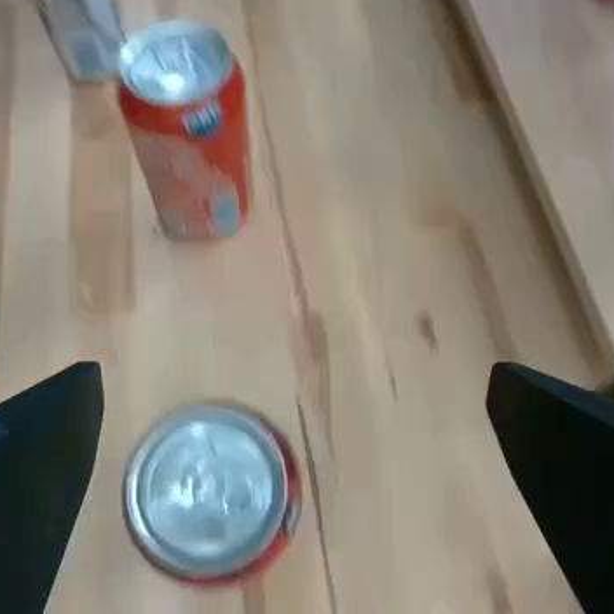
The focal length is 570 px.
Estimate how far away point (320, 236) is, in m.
0.366
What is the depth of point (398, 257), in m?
0.357
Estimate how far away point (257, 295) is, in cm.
35.0
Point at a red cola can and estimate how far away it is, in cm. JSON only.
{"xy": [184, 110], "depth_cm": 26.3}
